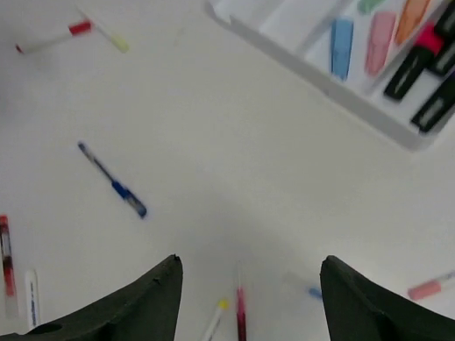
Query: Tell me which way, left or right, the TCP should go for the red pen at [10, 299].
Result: Easy: left.
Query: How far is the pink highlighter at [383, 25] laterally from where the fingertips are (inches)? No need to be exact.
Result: Around 6 in to the right.
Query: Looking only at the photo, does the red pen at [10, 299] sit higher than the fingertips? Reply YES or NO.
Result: NO.
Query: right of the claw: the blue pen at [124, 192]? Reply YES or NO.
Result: NO
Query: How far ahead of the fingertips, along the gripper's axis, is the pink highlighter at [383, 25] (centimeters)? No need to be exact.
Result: Close to 37 cm.
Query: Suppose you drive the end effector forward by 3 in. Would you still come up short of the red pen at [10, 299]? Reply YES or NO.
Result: YES
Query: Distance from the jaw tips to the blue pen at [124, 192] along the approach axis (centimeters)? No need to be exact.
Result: Looks like 23 cm.
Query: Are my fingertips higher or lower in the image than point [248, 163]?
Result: The fingertips are lower in the image.
